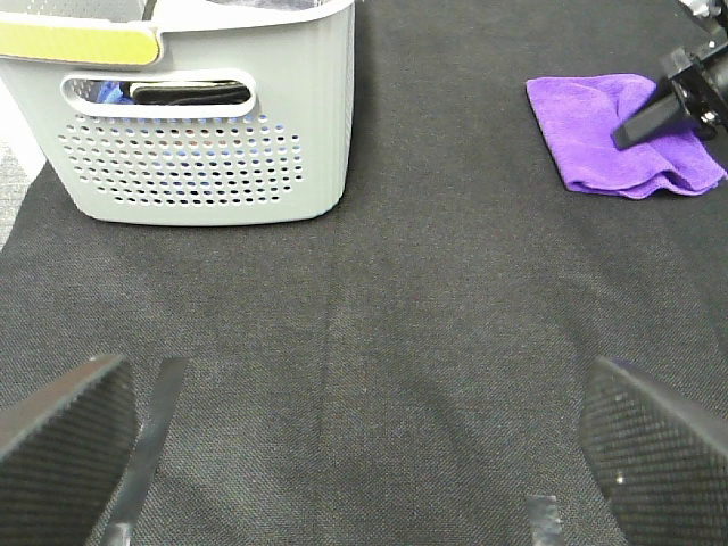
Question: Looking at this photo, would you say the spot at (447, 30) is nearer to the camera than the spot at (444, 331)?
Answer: no

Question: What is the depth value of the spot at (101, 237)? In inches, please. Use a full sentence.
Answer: Looking through the camera, the spot at (101, 237) is about 18.6in away.

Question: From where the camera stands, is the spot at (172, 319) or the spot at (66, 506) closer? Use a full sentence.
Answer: Between the spot at (172, 319) and the spot at (66, 506), the one closer to the camera is the spot at (66, 506).

